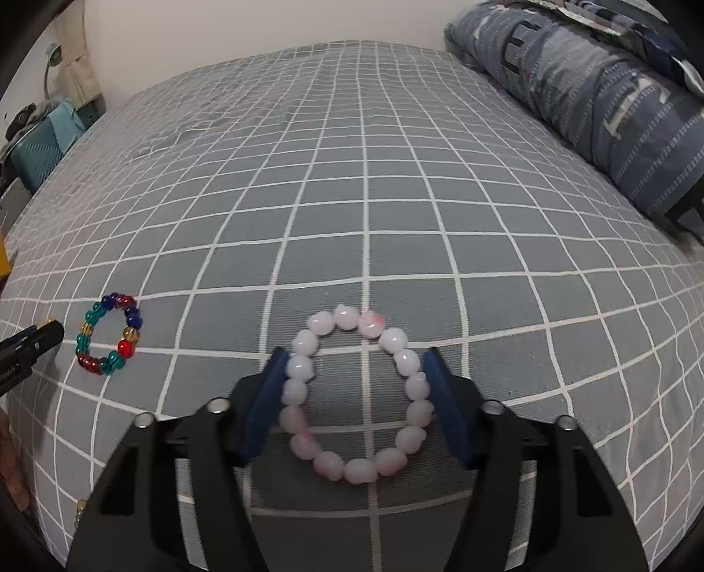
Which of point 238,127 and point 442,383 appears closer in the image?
point 442,383

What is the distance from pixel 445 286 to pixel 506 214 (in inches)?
3.78

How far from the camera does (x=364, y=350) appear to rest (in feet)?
0.379

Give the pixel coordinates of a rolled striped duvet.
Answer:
(607, 93)

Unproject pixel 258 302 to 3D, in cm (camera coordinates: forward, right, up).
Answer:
(13.2, -5.1, -0.8)

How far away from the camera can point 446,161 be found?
0.236 m

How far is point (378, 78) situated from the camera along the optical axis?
0.464 meters

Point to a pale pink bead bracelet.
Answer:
[357, 398]

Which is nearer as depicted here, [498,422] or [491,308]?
[498,422]

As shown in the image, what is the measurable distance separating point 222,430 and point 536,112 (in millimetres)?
689

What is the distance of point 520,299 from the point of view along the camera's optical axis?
132 millimetres

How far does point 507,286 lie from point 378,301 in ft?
0.245

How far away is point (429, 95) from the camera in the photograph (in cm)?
41.2

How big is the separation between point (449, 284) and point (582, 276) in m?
0.106

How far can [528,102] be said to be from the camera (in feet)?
1.336

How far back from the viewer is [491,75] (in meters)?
0.508

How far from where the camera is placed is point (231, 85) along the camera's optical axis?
0.503 m

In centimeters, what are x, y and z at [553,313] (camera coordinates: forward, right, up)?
(12.5, 11.0, -1.5)

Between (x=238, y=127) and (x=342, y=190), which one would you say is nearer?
(x=342, y=190)
